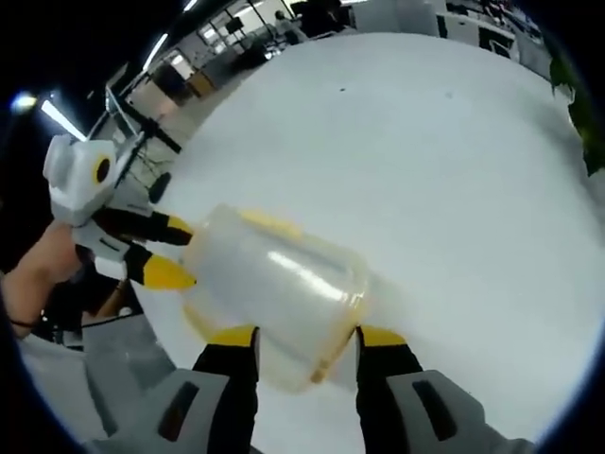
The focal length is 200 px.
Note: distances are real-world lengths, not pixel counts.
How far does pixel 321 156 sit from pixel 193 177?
31.7 centimetres

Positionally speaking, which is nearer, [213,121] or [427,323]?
[427,323]

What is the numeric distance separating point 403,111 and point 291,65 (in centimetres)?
50.8

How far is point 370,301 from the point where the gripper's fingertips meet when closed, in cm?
6.9

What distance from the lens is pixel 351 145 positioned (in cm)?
25.7

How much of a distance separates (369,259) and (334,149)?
0.534ft

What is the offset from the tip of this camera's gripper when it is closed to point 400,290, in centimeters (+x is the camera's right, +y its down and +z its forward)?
(7.7, 0.0, 3.9)

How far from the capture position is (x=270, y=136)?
33.8 centimetres

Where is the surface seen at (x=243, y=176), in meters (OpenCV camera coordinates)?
(-0.105, -0.094, 0.319)

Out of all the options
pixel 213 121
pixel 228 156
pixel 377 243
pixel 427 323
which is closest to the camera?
pixel 427 323

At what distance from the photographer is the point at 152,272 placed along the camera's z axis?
127mm

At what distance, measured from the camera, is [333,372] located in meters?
0.159

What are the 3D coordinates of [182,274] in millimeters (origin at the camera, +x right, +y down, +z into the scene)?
(-107, 37, 149)

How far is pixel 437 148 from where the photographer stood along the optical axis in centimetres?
20.4

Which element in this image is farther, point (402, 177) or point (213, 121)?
point (213, 121)

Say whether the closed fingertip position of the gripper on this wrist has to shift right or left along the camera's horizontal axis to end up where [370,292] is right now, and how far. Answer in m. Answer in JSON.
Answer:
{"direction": "right", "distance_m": 0.050}

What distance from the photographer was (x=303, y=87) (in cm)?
38.9

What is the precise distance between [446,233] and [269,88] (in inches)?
22.54

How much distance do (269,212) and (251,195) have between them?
5.2cm

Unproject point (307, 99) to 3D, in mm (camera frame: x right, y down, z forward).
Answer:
(5, -276, 353)

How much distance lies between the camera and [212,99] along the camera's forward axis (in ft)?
10.135

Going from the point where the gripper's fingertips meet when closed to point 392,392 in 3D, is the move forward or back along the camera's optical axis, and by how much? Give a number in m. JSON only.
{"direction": "back", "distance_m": 0.081}

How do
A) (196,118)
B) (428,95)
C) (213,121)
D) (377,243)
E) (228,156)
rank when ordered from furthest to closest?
1. (196,118)
2. (213,121)
3. (228,156)
4. (428,95)
5. (377,243)

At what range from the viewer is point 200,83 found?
3.129 m

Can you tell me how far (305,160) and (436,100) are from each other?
0.848ft

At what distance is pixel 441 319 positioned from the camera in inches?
5.51

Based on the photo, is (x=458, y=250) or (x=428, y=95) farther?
(x=428, y=95)
